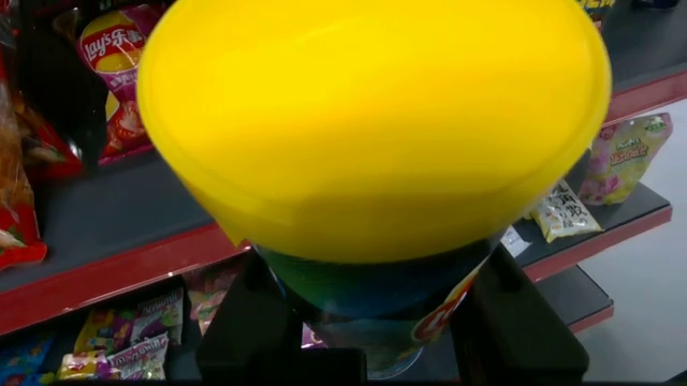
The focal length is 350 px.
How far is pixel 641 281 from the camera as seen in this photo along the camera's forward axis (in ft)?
3.97

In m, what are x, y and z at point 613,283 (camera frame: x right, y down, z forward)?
(0.949, 0.292, 1.207)

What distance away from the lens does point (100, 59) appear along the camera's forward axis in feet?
1.32

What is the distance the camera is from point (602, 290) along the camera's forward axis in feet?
3.55

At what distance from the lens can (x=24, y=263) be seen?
0.34 m

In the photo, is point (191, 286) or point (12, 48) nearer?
point (12, 48)

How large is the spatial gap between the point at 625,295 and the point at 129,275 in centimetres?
146.8

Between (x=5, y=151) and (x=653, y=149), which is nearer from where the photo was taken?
(x=5, y=151)

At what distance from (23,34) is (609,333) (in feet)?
5.12

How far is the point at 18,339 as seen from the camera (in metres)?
0.74

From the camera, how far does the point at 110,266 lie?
32.9 centimetres

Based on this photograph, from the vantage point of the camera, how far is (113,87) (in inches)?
16.11

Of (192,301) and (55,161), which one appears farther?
(192,301)

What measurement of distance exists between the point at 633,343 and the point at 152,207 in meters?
1.39

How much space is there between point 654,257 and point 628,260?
0.10m

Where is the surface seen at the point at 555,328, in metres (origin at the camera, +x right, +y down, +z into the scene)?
(0.042, 0.025, 0.067)

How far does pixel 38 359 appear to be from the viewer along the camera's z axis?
2.376ft
